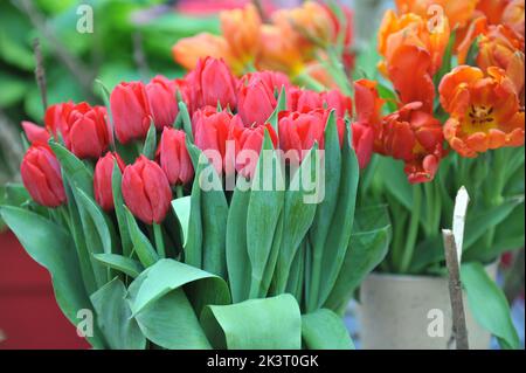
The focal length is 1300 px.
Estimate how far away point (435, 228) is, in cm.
134.7
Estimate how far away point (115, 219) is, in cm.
116.4
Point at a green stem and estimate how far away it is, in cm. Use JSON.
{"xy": [412, 230], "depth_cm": 134.6}
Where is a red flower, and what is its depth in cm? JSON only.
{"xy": [412, 142], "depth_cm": 121.0}
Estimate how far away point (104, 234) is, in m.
1.130
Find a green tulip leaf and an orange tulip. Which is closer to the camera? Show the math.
Green tulip leaf: at (263, 215), depth ≈ 109.5 cm
Orange tulip: at (412, 55), depth ≈ 121.3 cm
Depths: 109.5 < 121.3
Answer: green tulip leaf
